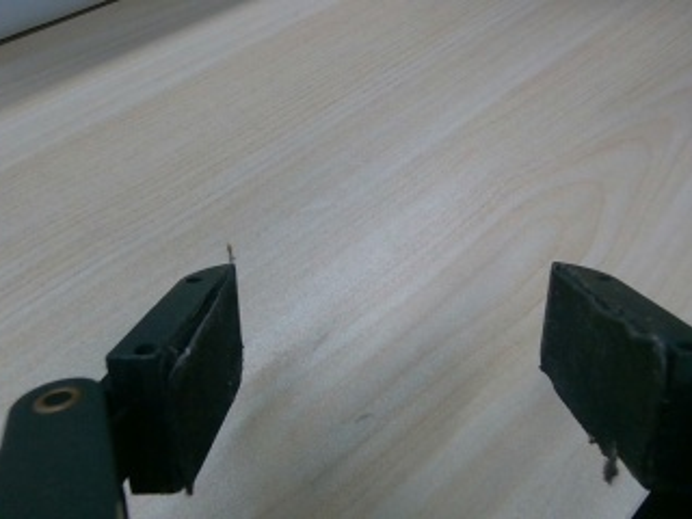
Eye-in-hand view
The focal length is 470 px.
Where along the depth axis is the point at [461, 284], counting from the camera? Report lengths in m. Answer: Maybe 0.136 m.
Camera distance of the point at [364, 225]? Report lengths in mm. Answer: Looks like 144 mm.
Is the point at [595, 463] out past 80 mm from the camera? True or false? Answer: True
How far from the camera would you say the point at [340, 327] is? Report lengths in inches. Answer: Close to 5.1 in.
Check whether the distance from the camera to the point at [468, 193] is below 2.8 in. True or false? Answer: False
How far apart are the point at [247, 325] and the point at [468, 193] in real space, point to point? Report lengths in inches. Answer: 3.2 in
